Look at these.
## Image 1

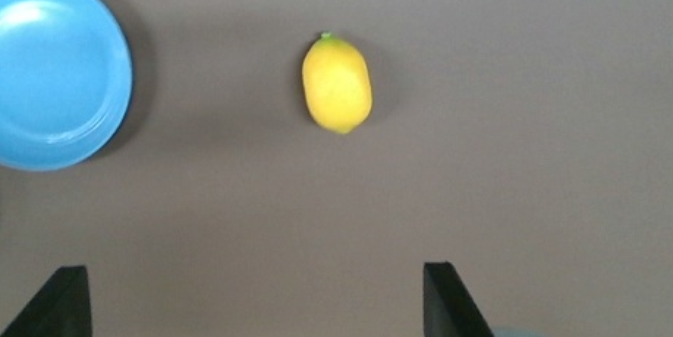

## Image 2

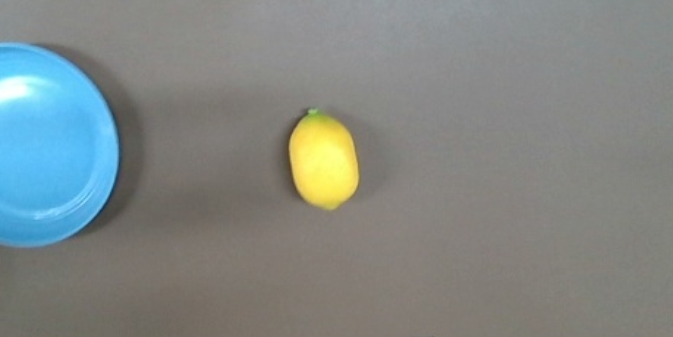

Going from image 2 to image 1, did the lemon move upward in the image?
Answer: Yes.
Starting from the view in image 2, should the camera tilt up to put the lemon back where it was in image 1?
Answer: No.
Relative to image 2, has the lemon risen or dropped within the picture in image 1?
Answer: Risen.
